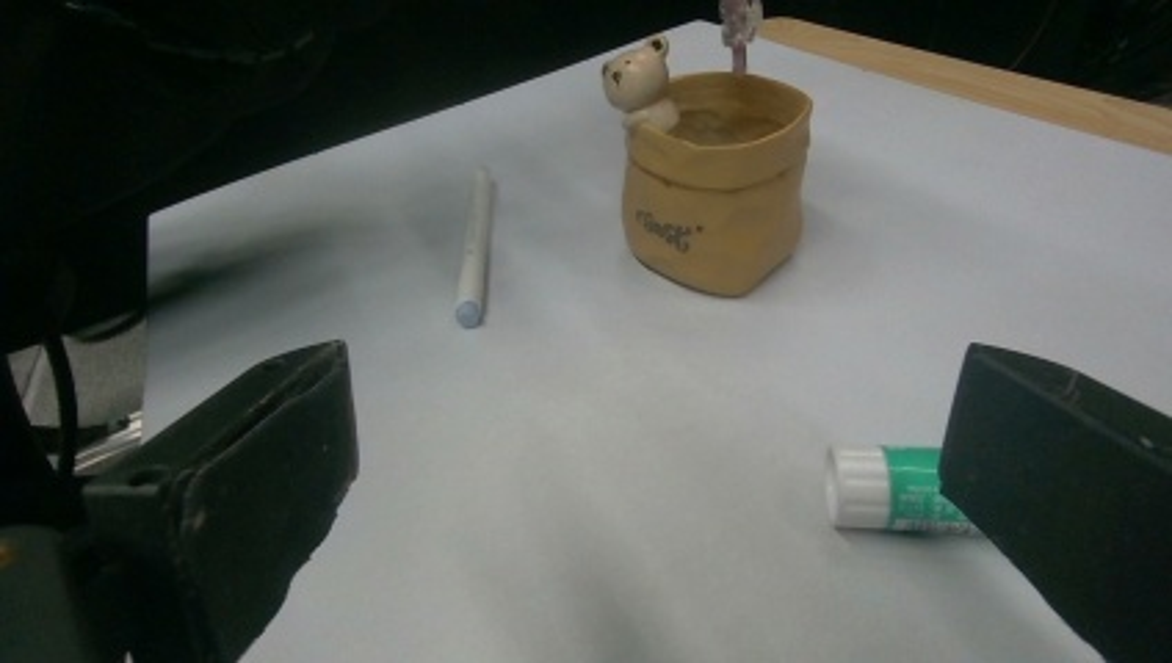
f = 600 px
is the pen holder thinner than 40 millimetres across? no
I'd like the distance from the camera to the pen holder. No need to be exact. 233 millimetres
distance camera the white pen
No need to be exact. 309 millimetres
